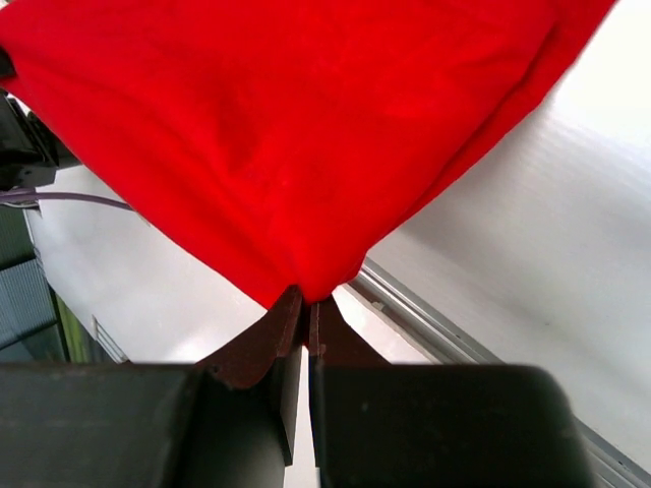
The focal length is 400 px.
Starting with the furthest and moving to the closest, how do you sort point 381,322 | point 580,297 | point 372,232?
1. point 381,322
2. point 580,297
3. point 372,232

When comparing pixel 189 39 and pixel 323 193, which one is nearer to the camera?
pixel 323 193

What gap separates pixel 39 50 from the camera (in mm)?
219

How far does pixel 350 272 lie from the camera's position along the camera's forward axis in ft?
0.48

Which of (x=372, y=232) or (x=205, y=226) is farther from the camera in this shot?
(x=205, y=226)

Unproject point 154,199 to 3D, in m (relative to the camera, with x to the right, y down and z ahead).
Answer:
(-0.087, -0.025, 0.201)

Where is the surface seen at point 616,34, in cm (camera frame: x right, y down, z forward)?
(11.8, -8.8, 16.0)

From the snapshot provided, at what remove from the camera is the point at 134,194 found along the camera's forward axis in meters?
0.21

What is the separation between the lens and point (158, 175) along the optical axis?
203 mm

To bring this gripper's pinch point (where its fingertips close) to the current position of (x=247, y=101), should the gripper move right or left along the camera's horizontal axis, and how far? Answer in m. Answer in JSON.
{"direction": "left", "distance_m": 0.033}

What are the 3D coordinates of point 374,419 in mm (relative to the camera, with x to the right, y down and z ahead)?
(4, 13, 31)

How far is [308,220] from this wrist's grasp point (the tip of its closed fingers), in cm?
3.4

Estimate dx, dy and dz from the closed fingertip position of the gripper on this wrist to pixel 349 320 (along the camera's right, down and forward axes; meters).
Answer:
(0.025, 0.039, 0.165)

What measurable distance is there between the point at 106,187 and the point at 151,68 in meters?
0.33

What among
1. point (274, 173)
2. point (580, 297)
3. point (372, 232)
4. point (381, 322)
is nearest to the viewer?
point (372, 232)

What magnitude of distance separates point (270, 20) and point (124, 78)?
0.08 meters

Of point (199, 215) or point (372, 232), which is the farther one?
point (199, 215)

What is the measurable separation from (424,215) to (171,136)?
152mm

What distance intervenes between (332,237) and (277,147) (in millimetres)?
60

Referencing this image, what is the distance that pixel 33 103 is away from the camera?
0.731 feet

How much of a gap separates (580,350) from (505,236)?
0.248ft

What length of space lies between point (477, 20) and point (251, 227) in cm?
13.1

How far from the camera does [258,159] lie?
191mm

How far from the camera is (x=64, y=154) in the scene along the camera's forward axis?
41.7 centimetres

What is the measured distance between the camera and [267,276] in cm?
17.5

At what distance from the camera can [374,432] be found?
0.03m

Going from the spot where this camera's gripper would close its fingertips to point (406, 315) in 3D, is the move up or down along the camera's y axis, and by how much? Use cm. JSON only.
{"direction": "down", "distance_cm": 3.1}
